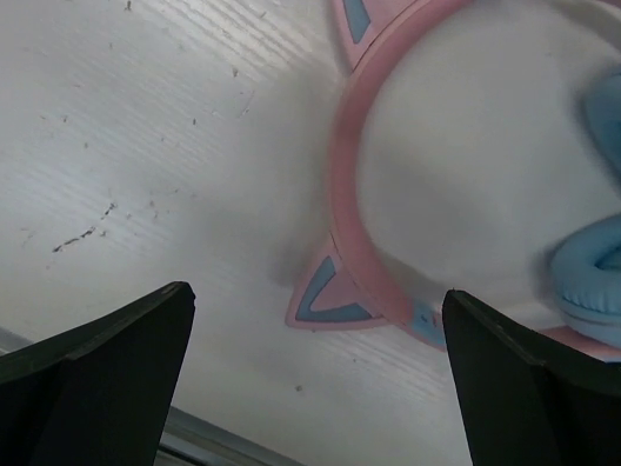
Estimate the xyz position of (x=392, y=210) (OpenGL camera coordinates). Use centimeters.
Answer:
(4.1, 1.1, -23.2)

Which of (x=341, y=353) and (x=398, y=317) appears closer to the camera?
(x=398, y=317)

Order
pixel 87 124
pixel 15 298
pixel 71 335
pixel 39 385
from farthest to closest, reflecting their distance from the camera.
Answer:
pixel 15 298
pixel 87 124
pixel 71 335
pixel 39 385

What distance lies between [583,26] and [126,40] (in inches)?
8.22

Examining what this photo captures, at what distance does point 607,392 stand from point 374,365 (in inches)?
8.00

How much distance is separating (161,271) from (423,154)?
0.470 feet

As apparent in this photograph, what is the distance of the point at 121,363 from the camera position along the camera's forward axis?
10.4cm

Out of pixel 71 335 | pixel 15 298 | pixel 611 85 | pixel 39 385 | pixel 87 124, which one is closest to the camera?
pixel 39 385

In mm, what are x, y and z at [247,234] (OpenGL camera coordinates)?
(-31, -1, -233)

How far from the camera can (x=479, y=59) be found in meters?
0.21

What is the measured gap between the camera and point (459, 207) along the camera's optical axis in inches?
9.19

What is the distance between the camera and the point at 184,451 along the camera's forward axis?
269mm

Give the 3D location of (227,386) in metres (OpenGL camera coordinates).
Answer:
(-0.046, -0.085, -0.257)

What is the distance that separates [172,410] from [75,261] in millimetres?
98

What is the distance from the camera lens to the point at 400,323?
0.22 meters

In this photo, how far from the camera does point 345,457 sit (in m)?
0.28

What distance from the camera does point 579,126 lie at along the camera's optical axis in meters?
0.22

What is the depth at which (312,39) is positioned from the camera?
0.21m

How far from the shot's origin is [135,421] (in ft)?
0.36

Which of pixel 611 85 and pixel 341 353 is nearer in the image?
pixel 611 85

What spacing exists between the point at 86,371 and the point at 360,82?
15.0 cm

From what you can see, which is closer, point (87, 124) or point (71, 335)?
point (71, 335)

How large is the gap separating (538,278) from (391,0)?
0.531ft
